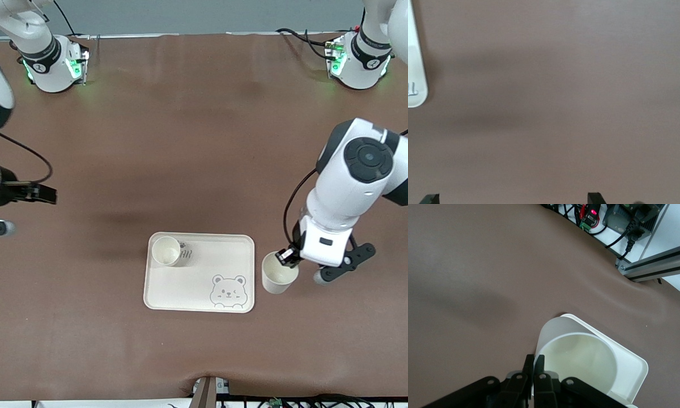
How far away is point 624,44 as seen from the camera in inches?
15.84

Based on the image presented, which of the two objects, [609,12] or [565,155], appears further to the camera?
[565,155]

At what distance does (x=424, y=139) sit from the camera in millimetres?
460

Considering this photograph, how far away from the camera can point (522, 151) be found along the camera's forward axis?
1.507 ft

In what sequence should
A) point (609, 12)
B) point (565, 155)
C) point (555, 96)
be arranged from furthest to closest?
1. point (565, 155)
2. point (555, 96)
3. point (609, 12)

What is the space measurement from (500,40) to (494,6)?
0.05 metres

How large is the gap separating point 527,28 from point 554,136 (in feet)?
0.62

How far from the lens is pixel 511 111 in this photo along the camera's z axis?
439 mm

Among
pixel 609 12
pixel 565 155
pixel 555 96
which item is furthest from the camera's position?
pixel 565 155

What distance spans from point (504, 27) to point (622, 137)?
0.27 meters

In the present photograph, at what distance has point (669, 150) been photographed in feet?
1.47

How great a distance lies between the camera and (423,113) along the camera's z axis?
44.6cm

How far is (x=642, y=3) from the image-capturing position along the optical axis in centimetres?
38.5

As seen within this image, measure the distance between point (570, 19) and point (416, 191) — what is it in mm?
447

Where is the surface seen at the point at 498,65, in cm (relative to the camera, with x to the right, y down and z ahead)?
(-7.7, -6.1, 41.7)

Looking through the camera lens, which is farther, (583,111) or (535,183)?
(535,183)

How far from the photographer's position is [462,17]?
15.64 inches

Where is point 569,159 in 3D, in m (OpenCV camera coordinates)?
(0.047, 0.106, 0.461)

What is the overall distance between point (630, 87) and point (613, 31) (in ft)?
0.32

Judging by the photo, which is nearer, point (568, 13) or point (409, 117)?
point (568, 13)

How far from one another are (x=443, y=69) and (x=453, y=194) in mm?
254

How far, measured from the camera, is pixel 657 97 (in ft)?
1.39

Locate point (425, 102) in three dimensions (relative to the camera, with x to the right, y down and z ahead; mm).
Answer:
(-214, 1, 440)
